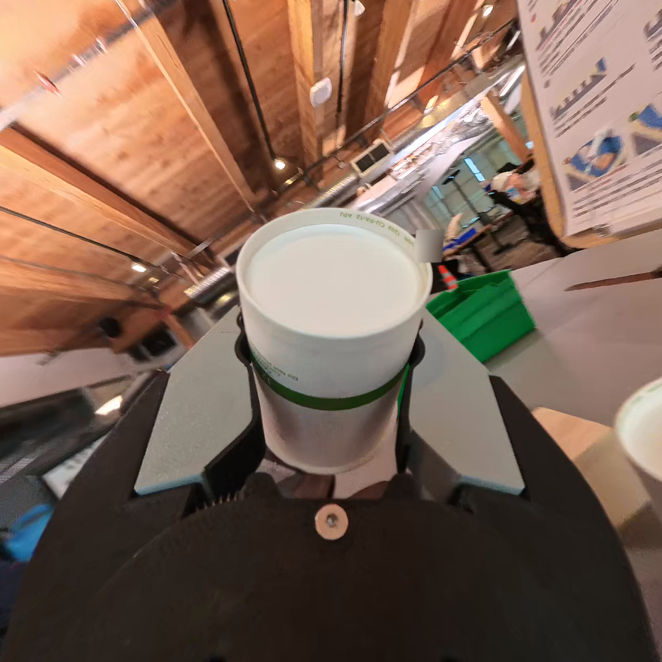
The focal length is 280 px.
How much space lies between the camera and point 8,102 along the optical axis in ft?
6.178

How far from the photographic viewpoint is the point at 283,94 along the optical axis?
3.250 meters

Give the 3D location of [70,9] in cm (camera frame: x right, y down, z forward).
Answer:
(-159.2, -196.2, 169.5)

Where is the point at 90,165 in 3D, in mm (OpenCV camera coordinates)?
(-2236, -1543, 2586)

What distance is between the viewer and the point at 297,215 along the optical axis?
0.105m

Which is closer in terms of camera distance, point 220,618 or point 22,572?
point 220,618

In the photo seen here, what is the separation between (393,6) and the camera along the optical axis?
303.4 centimetres

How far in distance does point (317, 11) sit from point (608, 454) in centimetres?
349.1

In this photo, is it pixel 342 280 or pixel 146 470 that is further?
pixel 342 280

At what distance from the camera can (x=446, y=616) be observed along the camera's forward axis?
0.130ft

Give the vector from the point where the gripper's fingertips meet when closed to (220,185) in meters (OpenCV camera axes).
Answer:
(-1.575, -2.052, 3.796)

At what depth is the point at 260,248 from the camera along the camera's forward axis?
98 millimetres

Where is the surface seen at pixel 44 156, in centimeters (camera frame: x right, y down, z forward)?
(-220.9, -134.6, 214.5)

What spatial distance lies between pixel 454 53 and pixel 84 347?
757.7 centimetres

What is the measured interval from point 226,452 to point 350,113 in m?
5.592

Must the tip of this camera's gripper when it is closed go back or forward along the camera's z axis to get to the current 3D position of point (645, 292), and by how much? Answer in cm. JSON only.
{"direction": "forward", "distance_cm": 18.8}

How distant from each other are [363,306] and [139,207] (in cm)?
431.6

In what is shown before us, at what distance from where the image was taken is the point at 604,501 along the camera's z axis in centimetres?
16.6

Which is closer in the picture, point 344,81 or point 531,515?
point 531,515

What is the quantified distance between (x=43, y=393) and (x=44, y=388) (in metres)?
0.082

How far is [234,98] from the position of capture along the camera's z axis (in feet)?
9.528

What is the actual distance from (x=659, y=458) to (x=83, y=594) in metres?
0.143

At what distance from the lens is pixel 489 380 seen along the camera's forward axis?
0.086 meters

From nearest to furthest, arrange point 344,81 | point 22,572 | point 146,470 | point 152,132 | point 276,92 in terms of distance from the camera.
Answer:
point 146,470, point 22,572, point 152,132, point 276,92, point 344,81

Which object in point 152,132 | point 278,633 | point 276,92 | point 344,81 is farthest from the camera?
point 344,81

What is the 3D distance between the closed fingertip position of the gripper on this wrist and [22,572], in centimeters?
49.8

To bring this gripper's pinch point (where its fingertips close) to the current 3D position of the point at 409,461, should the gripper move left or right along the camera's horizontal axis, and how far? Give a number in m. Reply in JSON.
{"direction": "right", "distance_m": 0.021}
